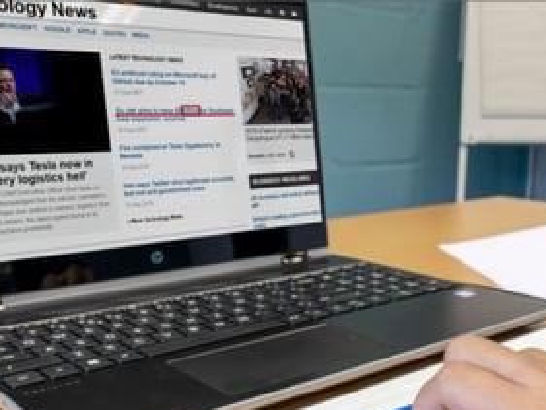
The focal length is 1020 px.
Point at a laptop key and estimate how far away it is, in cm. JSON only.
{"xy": [214, 337], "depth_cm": 56.2}
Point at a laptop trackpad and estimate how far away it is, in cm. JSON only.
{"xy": [280, 360], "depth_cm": 53.5}
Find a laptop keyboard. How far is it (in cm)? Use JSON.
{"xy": [179, 321], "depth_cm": 58.7}
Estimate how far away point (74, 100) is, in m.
0.638
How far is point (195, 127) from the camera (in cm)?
70.1
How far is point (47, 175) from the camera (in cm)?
62.3
